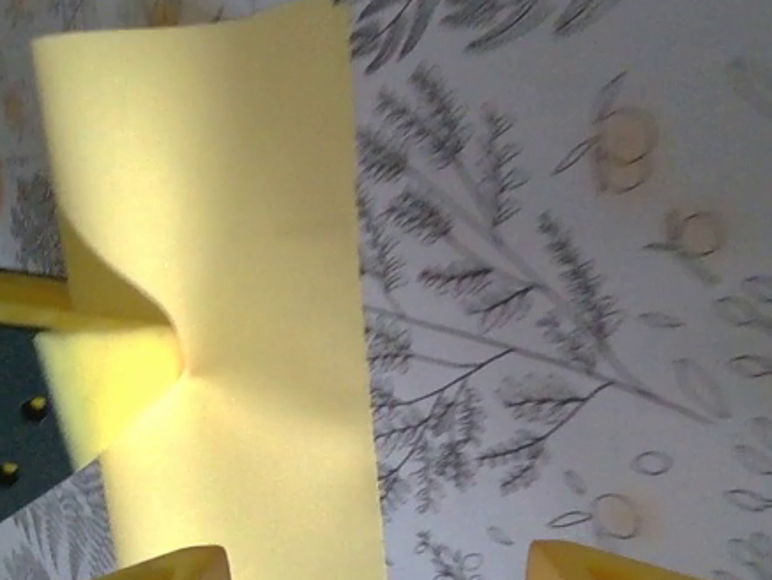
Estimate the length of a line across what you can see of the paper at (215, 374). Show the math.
Actual span ≈ 7.4 cm
Edges: (51, 386), (366, 364)
Apparent span = √((366 − 51)² + (386 − 364)²) = 316 px
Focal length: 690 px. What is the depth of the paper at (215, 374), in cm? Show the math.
Depth = focal length × actual span / apparent span = 690 × 7.4 / 316 = 16.2 cm
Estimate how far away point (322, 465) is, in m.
0.179
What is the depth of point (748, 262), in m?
0.107
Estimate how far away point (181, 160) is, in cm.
17.6
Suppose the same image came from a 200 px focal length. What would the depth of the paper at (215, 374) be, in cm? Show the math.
Depth = focal length × actual span / apparent span = 200 × 7.4 / 316 = 4.7 cm
